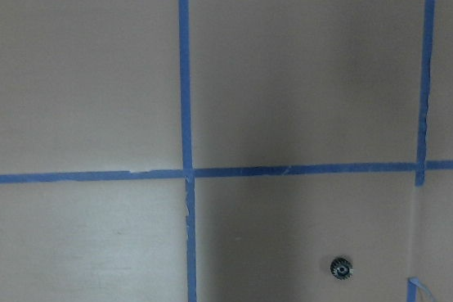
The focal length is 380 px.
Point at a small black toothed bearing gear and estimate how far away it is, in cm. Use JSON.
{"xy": [340, 265], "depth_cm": 41.4}
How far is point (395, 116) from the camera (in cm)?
39.1
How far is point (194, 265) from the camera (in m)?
0.42
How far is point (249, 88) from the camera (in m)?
0.39
